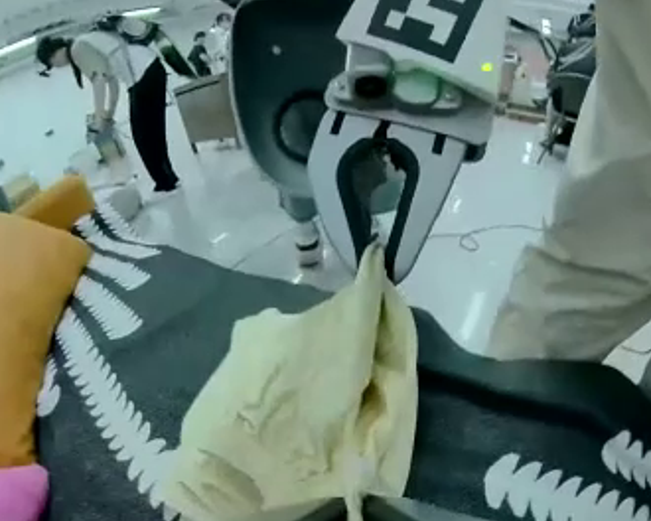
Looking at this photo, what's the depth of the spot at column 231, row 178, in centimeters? 246.6 centimeters.
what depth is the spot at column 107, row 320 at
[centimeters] 38.6 centimeters.
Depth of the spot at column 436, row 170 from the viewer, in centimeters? 18.5 centimeters.
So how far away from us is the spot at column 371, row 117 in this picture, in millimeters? 193 millimeters.
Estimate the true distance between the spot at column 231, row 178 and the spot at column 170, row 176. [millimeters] 529 millimeters.
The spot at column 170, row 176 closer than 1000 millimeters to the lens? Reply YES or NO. NO.
